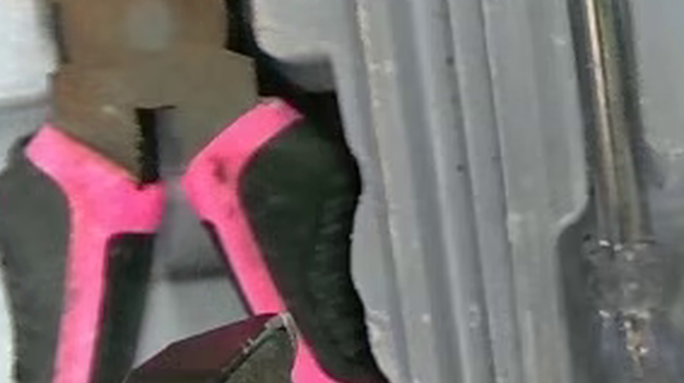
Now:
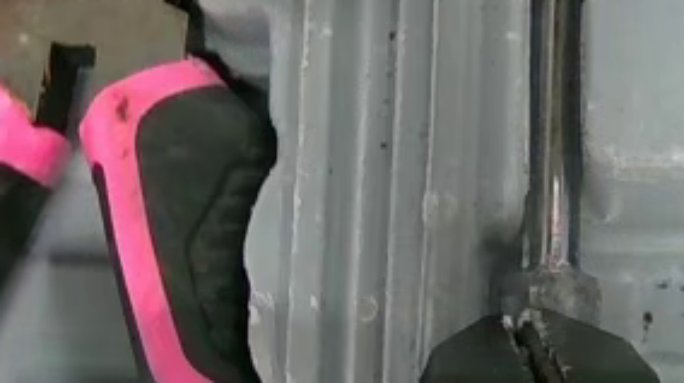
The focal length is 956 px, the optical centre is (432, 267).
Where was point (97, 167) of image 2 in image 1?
[208, 223]
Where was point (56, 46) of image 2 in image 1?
[140, 111]
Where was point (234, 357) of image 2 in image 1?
[360, 360]
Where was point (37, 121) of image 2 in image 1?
[141, 183]
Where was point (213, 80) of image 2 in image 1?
[289, 117]
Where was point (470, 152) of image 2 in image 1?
[539, 159]
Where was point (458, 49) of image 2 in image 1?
[513, 62]
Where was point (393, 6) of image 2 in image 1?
[445, 27]
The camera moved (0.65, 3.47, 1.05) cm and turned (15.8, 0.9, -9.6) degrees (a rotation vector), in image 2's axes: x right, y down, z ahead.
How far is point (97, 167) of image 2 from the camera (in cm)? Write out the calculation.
Same point in image 1: (208, 223)
Lens distortion: small
Corrected for the turn = (208, 223) rotated by (-15.8, -0.9, 9.6) degrees = (176, 450)
Parallax in y = 450 - 167 = 283 px
Pixels from centre = 450 - 267 = 183 px
Depth = (focal length * move down - pixels from centre * move ahead) / parallax = (956 * 3.47 - 183 * 1.05) / 283 = (3317.32 - 192.15) / 283 = 3125.17 / 283 = 11.0 cm
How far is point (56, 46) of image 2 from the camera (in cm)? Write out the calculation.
Same point in image 1: (140, 111)
Lens distortion: small
Corrected for the turn = (140, 111) rotated by (-15.8, -0.9, 9.6) degrees = (135, 328)
Parallax in y = 328 - 46 = 282 px
Pixels from centre = 328 - 267 = 61 px
Depth = (focal length * move down - pixels from centre * move ahead) / parallax = (956 * 3.47 - 61 * 1.05) / 282 = (3317.32 - 64.05) / 282 = 3253.27 / 282 = 11.5 cm
